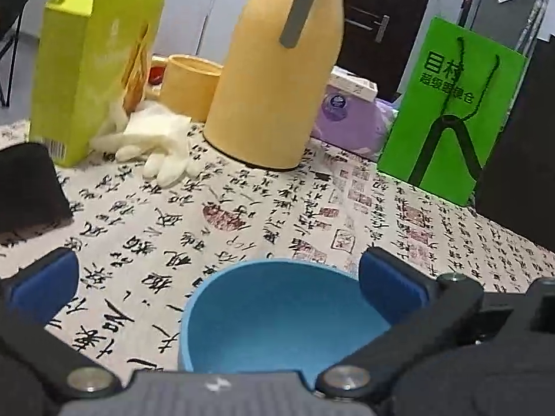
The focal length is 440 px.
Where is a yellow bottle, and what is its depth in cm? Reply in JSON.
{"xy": [285, 44], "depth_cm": 49.7}
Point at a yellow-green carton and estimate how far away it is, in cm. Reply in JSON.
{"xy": [96, 42], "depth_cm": 38.8}
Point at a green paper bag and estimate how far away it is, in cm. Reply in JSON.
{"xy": [465, 79], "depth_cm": 62.0}
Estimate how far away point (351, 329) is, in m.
0.25
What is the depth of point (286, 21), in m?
0.48
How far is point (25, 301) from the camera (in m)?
0.10
